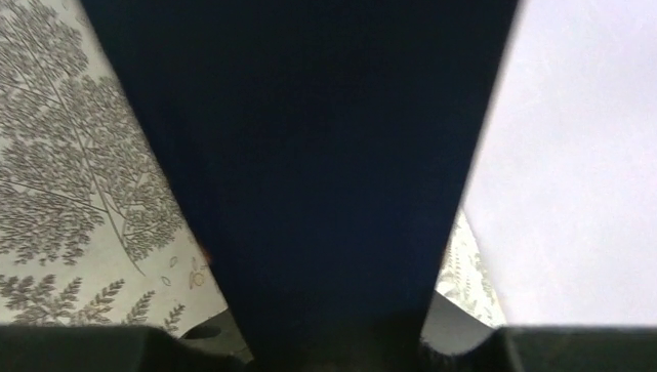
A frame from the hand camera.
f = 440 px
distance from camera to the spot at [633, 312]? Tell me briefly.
Somewhere near 54.9 centimeters.

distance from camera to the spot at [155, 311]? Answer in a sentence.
It's roughly 24.1 centimeters from the lens.

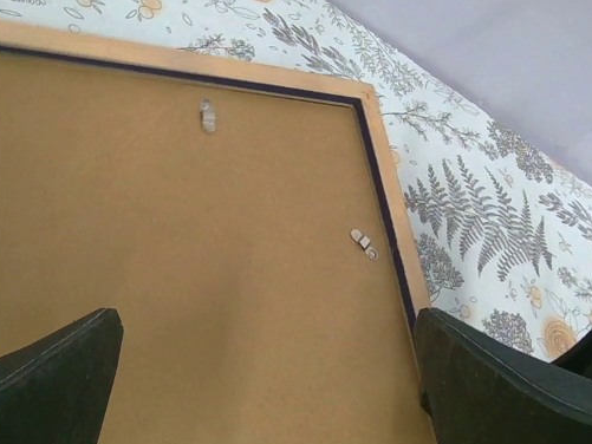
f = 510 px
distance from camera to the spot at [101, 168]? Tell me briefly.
Somewhere near 26.2 centimeters.

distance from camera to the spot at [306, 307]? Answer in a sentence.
It's roughly 28.4 centimeters from the lens.

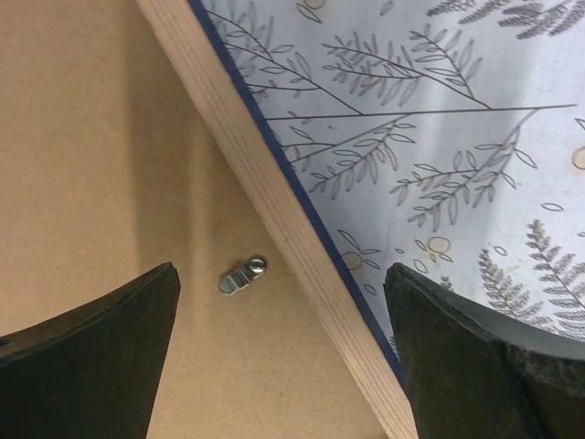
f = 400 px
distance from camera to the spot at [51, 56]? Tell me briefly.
Somewhere near 14.6 centimeters.

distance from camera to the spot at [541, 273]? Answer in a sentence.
It's roughly 14.9 centimeters from the lens.

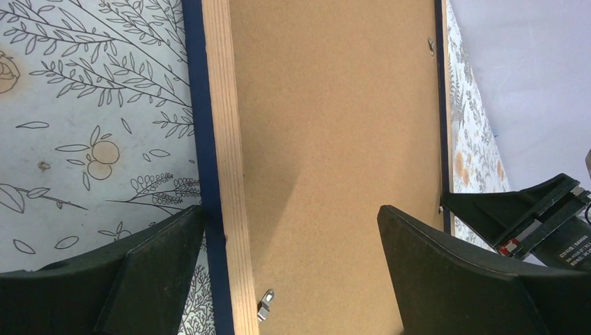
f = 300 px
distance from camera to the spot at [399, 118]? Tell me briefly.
Somewhere near 29.8 centimeters.

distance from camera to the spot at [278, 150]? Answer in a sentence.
It's roughly 17.9 centimeters from the lens.

